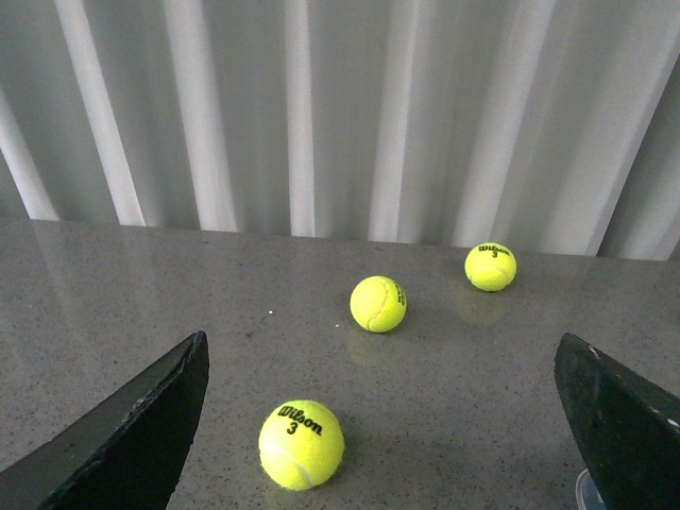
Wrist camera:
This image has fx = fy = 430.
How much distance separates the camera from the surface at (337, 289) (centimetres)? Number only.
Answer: 58.1
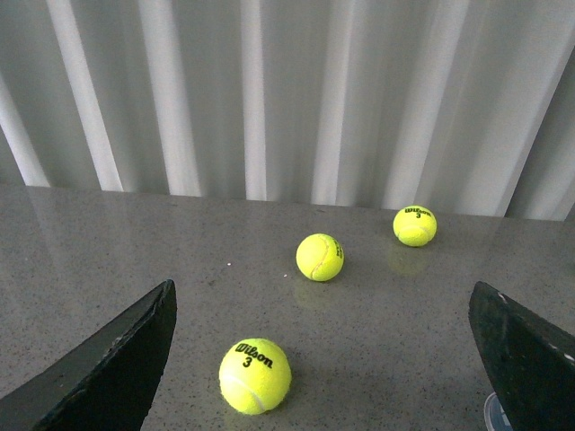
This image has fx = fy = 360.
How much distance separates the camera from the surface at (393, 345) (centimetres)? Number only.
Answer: 41.6
